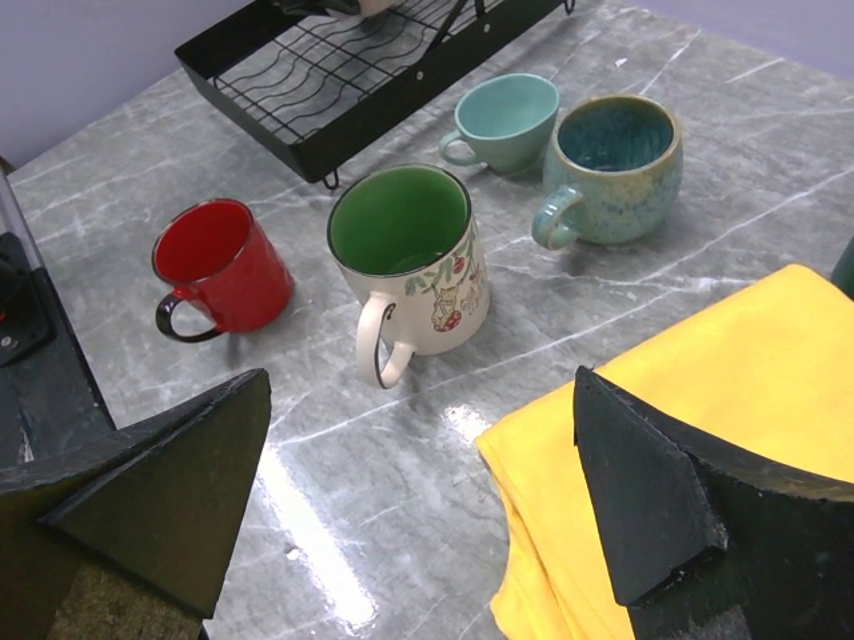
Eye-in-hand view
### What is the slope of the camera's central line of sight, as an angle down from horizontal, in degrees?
56 deg

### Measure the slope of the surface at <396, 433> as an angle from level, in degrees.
0 deg

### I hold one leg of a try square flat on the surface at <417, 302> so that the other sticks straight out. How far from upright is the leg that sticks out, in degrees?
90 deg

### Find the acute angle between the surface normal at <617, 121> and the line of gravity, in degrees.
89 deg

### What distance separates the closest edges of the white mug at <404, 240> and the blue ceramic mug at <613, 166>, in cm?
4.2 centimeters

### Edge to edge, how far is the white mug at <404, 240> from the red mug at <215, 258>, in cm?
7.5 centimeters

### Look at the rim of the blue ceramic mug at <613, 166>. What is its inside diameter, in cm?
8.8 centimeters

